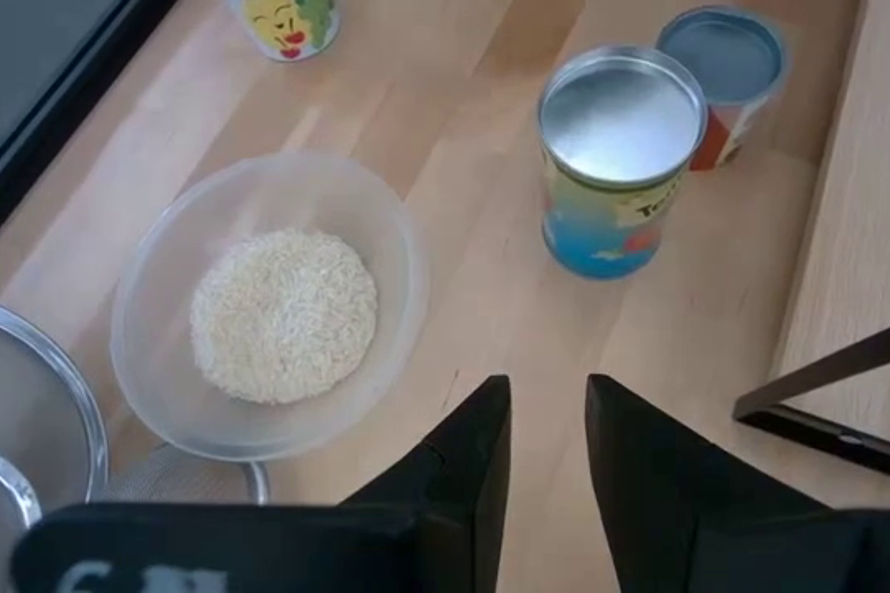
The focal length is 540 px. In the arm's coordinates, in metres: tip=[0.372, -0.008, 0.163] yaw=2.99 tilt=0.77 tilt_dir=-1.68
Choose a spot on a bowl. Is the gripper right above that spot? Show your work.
Bowl: at (287, 190)
Where the gripper would land: (531, 479)
Gap right in the image ≈ -0.132 m
Gap up in the image ≈ 0.149 m
Image right, in the arm's axes = (cos(yaw), sin(yaw)) = (cos(2.99), sin(2.99)) = (-0.989, 0.151)
Image up, in the arm's axes = (-sin(yaw), cos(yaw)) = (-0.151, -0.989)
Move = gap right × image right + gap up × image up = -0.132 × (-0.989, 0.151) + 0.149 × (-0.151, -0.989) = (0.108, -0.167) m
Target = tip + move = (0.372, -0.008) + (0.108, -0.167) = (0.480, -0.175) m
Distance to move = √(0.108² + (-0.167)²) = 0.199 m
Lined up (within 0.02 m)? 0.199 ≥ 0.02, so no
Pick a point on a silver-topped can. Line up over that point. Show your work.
Silver-topped can: at (620, 104)
Where the gripper would land: (531, 479)
Gap right in the image ≈ 0.038 m
Gap up in the image ≈ 0.136 m
Image right, in the arm's axes = (cos(yaw), sin(yaw)) = (cos(2.99), sin(2.99)) = (-0.989, 0.151)
Image up, in the arm's axes = (-sin(yaw), cos(yaw)) = (-0.151, -0.989)
Move = gap right × image right + gap up × image up = 0.038 × (-0.989, 0.151) + 0.136 × (-0.151, -0.989) = (-0.058, -0.129) m
Target = tip + move = (0.372, -0.008) + (-0.058, -0.129) = (0.314, -0.137) m
Distance to move = √((-0.058)² + (-0.129)²) = 0.141 m
Lined up already (within 0.02 m)? 0.141 ≥ 0.02, so no
